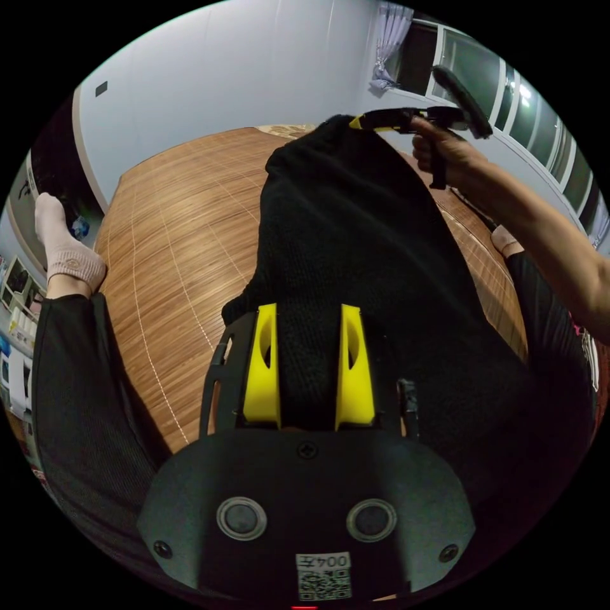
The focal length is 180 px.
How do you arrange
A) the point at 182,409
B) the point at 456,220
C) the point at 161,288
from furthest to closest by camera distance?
the point at 456,220, the point at 161,288, the point at 182,409

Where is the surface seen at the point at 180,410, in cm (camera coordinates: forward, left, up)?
(14.8, 13.8, -10.8)

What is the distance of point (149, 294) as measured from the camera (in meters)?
0.205

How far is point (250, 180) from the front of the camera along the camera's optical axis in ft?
1.233

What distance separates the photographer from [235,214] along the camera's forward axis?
300mm

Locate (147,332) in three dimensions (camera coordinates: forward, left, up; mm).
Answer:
(180, 210, -29)

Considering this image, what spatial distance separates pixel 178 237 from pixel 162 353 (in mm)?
215

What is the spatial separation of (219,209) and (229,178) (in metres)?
0.173

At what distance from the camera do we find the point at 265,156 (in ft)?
1.579

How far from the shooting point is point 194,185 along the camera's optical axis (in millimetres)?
361

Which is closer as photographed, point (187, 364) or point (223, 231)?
point (187, 364)

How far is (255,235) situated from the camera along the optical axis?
0.276m

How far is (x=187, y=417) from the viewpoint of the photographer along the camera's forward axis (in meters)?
0.146

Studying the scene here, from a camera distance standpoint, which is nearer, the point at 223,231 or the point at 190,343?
the point at 190,343

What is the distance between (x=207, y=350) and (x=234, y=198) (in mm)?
327

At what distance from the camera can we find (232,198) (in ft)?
1.075

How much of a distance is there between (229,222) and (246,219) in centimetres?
3.1

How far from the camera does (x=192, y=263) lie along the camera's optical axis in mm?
237

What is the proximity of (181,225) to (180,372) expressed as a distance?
11.02 inches

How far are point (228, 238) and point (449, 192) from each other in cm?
97.7

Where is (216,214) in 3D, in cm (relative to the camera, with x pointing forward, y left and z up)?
(29.7, 17.6, 19.0)

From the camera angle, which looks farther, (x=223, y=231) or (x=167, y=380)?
(x=223, y=231)

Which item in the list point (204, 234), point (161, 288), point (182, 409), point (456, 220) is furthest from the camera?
point (456, 220)
